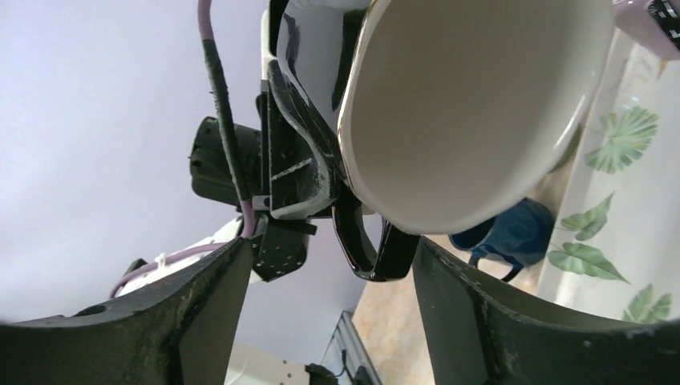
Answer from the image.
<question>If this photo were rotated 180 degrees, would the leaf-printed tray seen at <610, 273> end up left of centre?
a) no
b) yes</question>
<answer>b)</answer>
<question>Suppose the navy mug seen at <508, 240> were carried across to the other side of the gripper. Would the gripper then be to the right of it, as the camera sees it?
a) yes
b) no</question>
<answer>a)</answer>
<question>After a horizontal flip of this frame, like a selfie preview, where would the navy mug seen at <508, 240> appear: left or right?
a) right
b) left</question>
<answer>b)</answer>
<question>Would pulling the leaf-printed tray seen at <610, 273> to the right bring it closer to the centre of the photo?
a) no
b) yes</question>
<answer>a)</answer>
